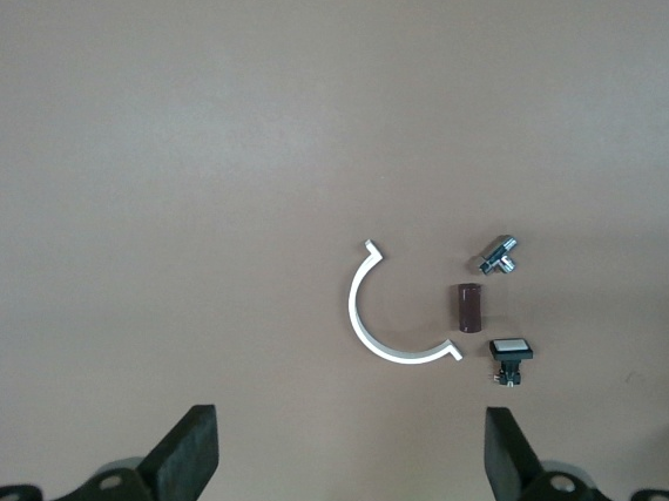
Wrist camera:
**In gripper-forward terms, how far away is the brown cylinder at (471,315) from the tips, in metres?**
0.424

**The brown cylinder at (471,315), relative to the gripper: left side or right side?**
right

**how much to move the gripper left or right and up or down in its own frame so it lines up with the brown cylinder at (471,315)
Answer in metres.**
0.129 right, 0.045 down

